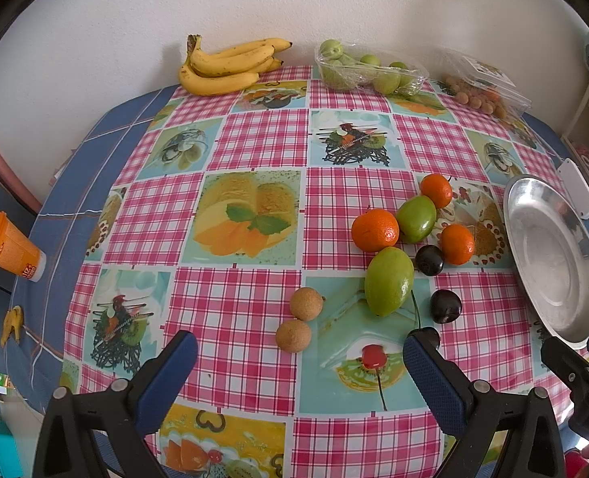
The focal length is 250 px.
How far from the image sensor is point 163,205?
0.869 feet

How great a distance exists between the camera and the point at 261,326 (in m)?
0.190

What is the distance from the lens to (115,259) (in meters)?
0.235

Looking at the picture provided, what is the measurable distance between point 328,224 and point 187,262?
0.462 ft

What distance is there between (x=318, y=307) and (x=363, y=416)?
0.311ft

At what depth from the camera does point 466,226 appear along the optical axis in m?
0.221

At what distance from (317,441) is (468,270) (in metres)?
0.204

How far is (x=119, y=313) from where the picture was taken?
0.201m

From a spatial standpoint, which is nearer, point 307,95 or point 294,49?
point 307,95

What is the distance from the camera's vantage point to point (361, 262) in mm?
211

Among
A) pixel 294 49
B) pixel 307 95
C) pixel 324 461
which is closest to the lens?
pixel 324 461

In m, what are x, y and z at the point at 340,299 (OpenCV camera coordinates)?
(0.037, 0.049, 0.196)

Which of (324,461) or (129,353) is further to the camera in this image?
(129,353)

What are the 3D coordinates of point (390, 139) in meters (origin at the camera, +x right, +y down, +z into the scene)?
(0.124, -0.132, 0.288)

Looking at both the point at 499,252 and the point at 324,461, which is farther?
the point at 499,252

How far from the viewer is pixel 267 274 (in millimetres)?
213

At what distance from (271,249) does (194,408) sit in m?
0.158

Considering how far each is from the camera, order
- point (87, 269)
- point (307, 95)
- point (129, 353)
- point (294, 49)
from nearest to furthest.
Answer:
1. point (129, 353)
2. point (87, 269)
3. point (307, 95)
4. point (294, 49)

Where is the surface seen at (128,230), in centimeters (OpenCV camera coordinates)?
(-20.2, -1.4, 25.4)

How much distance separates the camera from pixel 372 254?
214 mm

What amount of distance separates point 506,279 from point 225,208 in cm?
30.8

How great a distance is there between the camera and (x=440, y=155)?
0.894ft

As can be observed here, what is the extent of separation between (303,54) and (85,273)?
0.533 meters
